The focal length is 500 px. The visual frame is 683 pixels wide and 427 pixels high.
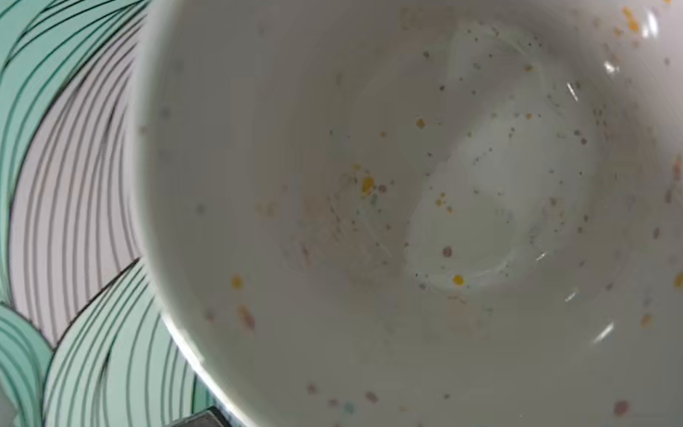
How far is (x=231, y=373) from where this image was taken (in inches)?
2.93

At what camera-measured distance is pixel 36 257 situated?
0.643m

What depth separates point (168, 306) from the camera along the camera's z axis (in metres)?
0.074

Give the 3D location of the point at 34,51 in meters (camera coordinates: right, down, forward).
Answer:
(-0.307, -0.163, 0.604)

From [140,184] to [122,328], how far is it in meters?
0.647

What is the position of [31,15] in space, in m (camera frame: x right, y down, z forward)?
(-0.309, -0.196, 0.598)

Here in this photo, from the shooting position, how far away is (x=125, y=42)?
0.617m

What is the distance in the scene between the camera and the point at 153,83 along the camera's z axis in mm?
71

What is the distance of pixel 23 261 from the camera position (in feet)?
2.104

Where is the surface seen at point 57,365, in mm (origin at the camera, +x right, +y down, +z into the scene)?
(-297, 150, 667)

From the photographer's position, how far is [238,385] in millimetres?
74

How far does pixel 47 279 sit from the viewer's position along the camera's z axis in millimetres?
648

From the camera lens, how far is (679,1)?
0.200 ft
